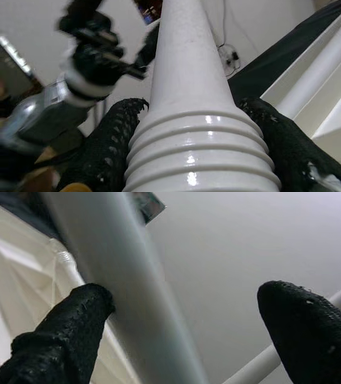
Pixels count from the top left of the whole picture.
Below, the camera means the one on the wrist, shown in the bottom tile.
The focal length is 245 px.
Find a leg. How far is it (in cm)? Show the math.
Position in the image: (110, 259)
Edges: (94, 281), (153, 252)
Size in pixels = sqrt((153 - 94)**2 + (281 - 252)**2) = 66 px
True size ~ 2.6 cm
Depth = focal length * true size / size in pixels = 245 * 2.6 / 66 = 9.7 cm
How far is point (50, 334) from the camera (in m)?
0.061
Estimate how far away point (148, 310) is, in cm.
9.7
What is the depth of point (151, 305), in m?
0.097
